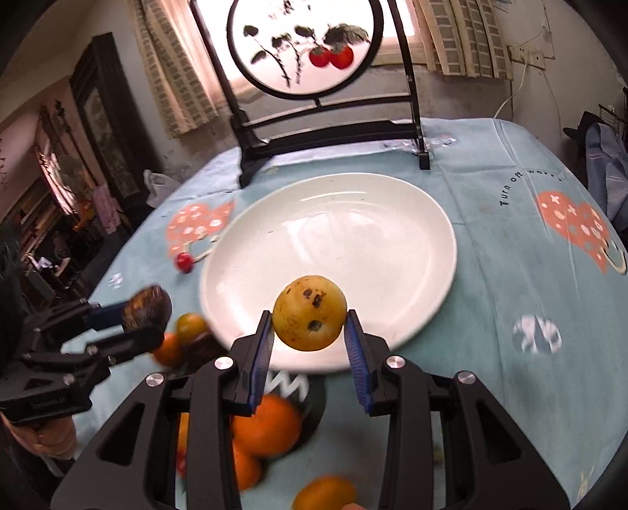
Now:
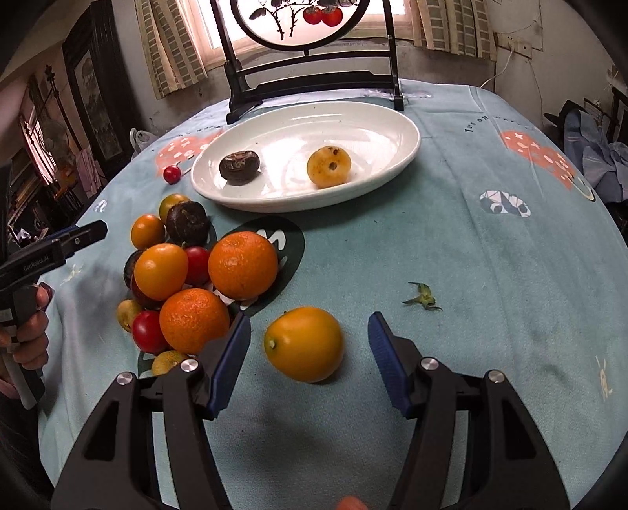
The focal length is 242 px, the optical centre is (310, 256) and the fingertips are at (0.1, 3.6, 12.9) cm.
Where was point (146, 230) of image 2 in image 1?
[166, 353]
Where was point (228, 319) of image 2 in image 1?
[260, 470]
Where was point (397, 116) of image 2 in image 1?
[425, 200]
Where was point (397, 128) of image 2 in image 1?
[426, 220]
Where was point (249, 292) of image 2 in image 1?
[277, 454]
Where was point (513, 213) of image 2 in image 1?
[544, 351]
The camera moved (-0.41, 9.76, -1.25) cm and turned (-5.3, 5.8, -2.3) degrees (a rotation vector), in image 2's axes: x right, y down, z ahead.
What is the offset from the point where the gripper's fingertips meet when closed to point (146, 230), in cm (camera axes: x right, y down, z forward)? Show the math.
Match in image 1: (166, 353)
Lens distortion: too large to triangulate
Estimated depth ≈ 19.6 cm
Right of the camera ≈ -16.1 cm
Down from the camera ≈ -2.5 cm
Offset = (right, down, depth) - fingertips = (-16.1, -2.5, 19.6) - (0.1, 3.6, 12.9) = (-16.2, -6.1, 6.7) cm
If I closed now, would that point be between the fingertips? no
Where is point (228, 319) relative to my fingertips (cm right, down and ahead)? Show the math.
Match in image 1: (260, 470)
Lens distortion: too large to triangulate
Estimated depth ≈ 13.6 cm
Right of the camera ≈ -5.0 cm
Down from the camera ≈ 3.8 cm
Offset = (right, down, depth) - fingertips = (-5.0, 3.8, 13.6) - (0.1, 3.6, 12.9) = (-5.1, 0.2, 0.7) cm
If I closed now, would that point be between the fingertips? no
